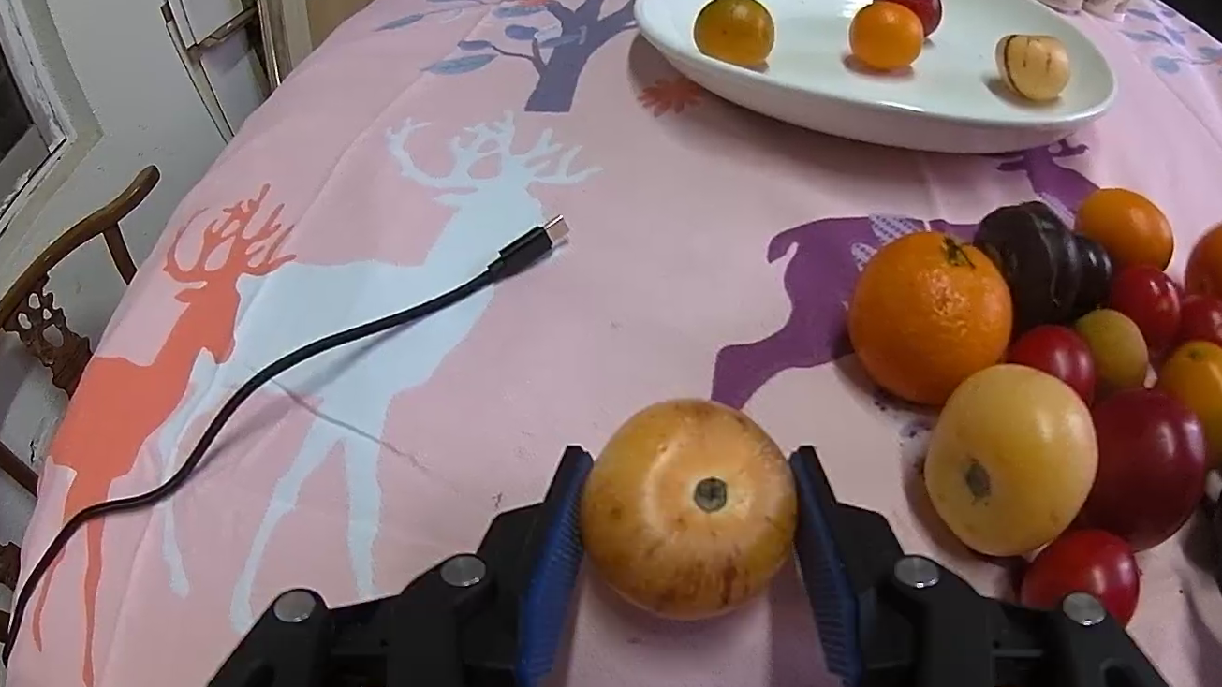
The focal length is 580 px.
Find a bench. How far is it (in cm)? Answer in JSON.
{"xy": [416, 361], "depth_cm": 16.2}
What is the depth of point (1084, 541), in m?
0.098
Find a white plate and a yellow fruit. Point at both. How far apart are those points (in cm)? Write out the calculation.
White plate: pixel (790, 99), depth ~ 19.4 cm
Yellow fruit: pixel (692, 508), depth ~ 9.7 cm
Difference across the image ~ 11.8 cm
Depth difference = 19.4 - 9.7 = 9.7 cm
Straight-line distance = sqrt(difference across the image**2 + depth difference**2) = sqrt(11.8**2 + 9.7**2) = 15.3 cm
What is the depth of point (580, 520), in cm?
10.3
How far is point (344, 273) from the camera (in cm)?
18.4
